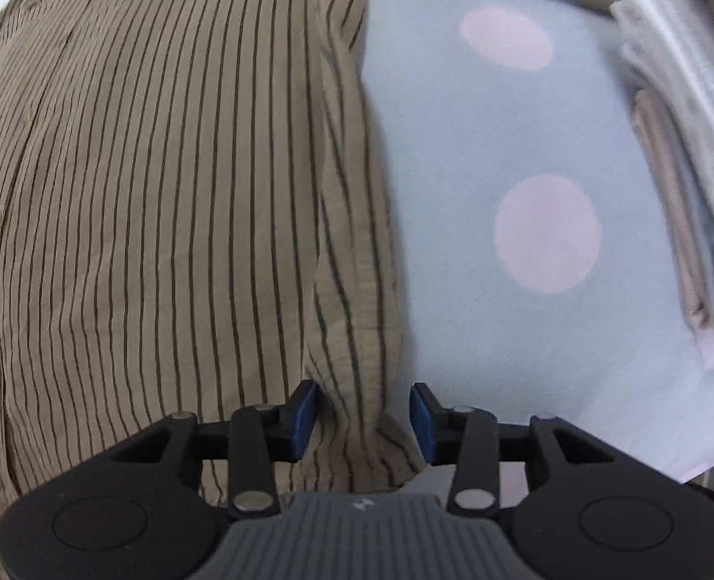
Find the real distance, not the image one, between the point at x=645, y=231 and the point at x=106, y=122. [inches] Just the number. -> 15.0
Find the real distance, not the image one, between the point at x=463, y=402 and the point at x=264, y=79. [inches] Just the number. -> 8.9
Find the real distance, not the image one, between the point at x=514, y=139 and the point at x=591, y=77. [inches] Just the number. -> 4.2
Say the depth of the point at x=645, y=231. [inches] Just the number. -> 7.5
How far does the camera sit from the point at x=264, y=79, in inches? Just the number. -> 8.1
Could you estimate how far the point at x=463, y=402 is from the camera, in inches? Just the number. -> 7.2
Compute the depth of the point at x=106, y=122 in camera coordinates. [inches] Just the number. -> 8.1
